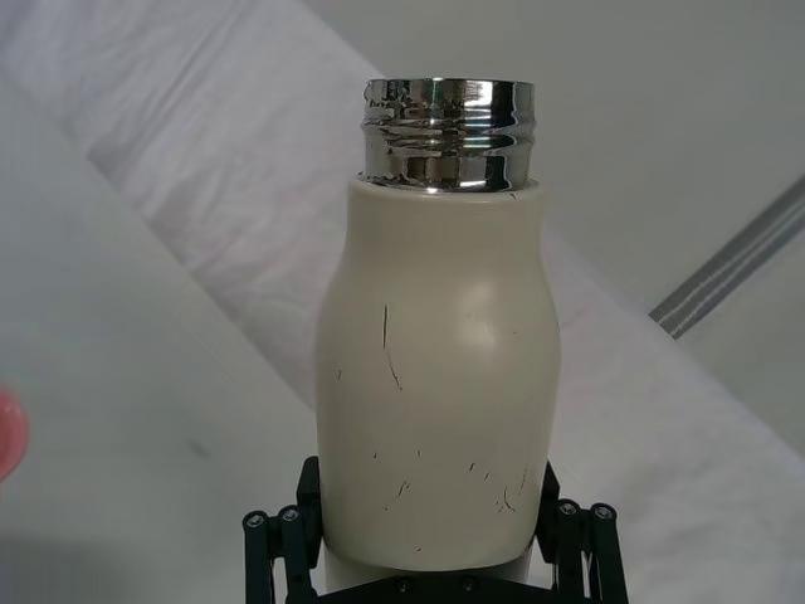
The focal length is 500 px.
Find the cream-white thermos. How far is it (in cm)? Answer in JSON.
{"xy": [435, 415], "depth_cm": 11.2}
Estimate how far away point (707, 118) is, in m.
0.674
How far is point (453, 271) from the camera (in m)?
0.107
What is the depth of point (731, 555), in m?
0.481
